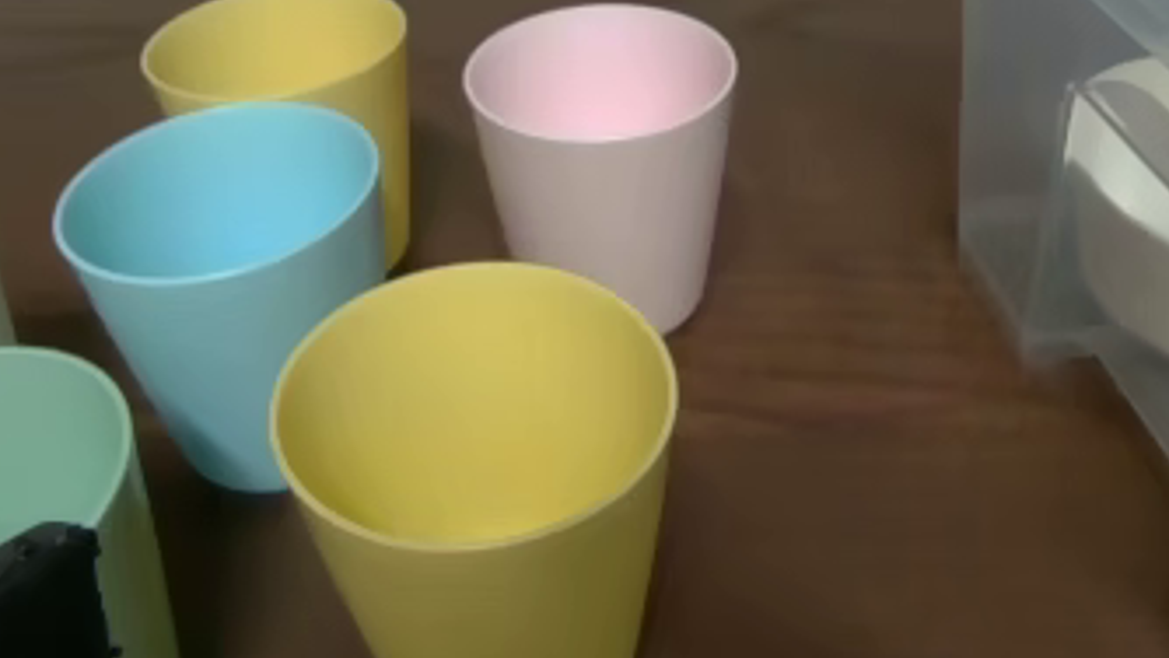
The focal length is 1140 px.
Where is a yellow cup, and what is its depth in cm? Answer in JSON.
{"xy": [481, 386], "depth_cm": 25.3}
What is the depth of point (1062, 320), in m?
0.325
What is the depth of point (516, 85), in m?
0.344
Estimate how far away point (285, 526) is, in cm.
29.2
